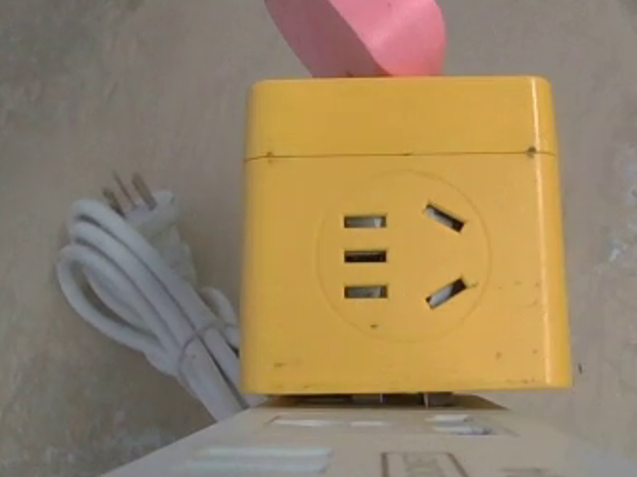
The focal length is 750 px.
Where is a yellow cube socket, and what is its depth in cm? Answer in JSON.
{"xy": [404, 259], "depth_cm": 13.1}
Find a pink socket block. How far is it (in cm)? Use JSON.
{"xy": [348, 6], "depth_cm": 13.8}
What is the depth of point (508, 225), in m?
0.131
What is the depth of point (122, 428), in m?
0.301
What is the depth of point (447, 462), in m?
0.082
